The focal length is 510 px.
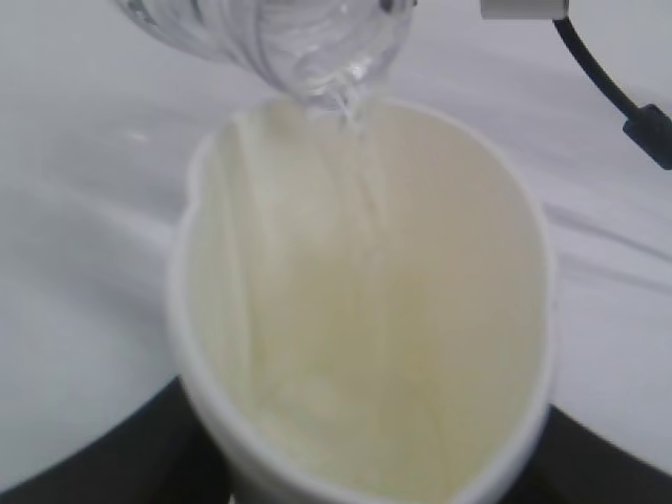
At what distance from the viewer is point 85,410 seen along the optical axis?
0.159m

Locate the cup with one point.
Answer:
[368, 347]

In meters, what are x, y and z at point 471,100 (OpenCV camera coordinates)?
(0.083, -0.082, 0.317)

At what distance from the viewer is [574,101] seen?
327 millimetres

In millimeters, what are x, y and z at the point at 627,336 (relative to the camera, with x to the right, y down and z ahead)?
(112, 39, 201)

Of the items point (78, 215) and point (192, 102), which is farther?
point (192, 102)

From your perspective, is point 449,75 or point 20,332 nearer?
point 20,332

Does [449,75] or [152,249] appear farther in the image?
[449,75]

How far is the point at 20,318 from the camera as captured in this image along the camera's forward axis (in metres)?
0.180

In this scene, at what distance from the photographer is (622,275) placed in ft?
0.734

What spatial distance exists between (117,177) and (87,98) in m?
0.073

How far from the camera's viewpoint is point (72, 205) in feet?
0.724

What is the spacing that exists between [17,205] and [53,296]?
56 millimetres

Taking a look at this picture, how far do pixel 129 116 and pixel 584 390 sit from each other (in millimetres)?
243

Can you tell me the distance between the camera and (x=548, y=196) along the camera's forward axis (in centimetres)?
25.8

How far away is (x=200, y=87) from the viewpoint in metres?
0.297

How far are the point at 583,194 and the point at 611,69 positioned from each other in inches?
6.00

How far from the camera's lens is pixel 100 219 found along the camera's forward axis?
0.216 meters
